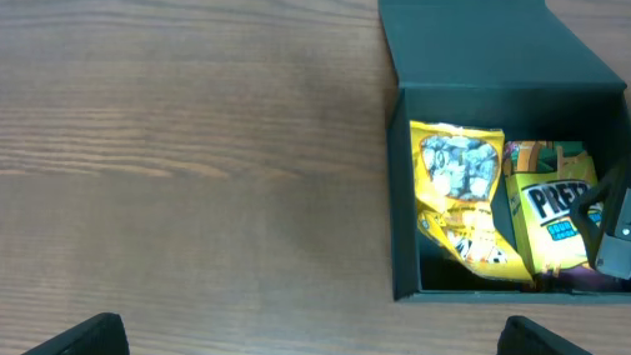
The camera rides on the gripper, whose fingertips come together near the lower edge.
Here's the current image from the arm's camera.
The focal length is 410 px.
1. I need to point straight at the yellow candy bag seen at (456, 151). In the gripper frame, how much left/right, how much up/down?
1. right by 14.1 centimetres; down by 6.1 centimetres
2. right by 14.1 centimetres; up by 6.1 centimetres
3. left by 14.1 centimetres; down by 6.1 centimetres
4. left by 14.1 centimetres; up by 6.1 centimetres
1.
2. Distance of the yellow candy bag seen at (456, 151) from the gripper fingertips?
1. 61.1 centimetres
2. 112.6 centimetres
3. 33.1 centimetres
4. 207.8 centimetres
3.
